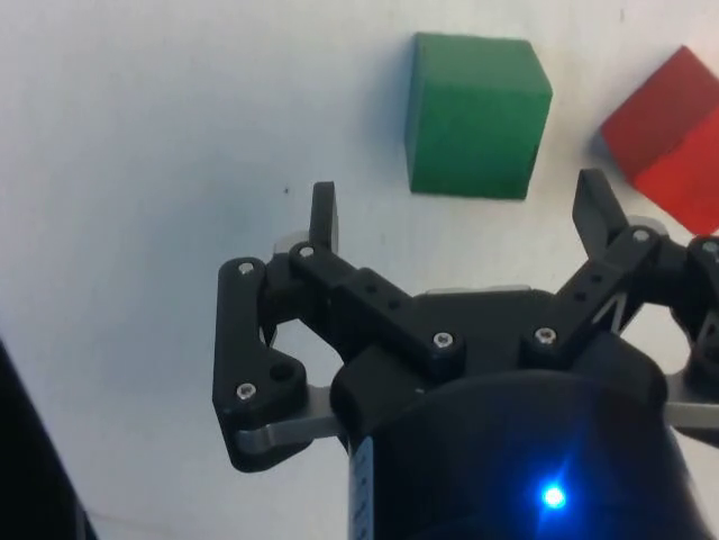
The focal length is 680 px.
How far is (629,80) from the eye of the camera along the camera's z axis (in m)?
0.309

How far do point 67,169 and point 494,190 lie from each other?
209mm

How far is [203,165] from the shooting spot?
1.113 ft

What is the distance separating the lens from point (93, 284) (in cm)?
38.8

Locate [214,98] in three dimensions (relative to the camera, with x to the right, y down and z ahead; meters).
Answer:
(-0.068, -0.085, 0.317)

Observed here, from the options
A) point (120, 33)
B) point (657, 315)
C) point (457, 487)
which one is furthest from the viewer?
point (657, 315)

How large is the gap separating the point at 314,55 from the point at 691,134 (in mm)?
160

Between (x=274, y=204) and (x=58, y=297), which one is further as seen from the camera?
(x=58, y=297)

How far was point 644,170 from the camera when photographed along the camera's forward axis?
0.934 feet

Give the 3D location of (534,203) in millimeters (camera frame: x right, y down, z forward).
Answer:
(88, -40, 350)

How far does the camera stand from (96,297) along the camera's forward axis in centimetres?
39.4

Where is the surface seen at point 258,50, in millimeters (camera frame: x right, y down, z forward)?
(-45, -102, 303)

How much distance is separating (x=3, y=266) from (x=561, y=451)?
0.358m

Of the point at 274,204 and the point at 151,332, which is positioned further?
the point at 151,332

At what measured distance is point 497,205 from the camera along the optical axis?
1.151 feet

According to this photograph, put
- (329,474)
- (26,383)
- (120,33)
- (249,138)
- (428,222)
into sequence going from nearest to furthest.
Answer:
(120,33) → (249,138) → (428,222) → (26,383) → (329,474)

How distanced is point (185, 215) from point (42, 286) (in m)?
0.101

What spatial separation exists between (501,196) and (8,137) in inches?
9.23

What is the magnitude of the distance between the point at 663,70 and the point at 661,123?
0.030 metres

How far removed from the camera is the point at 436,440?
4.45 inches

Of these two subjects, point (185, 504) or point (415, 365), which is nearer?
point (415, 365)

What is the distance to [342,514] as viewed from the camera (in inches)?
20.95

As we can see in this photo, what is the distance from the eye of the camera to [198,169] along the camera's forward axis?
1.116 ft
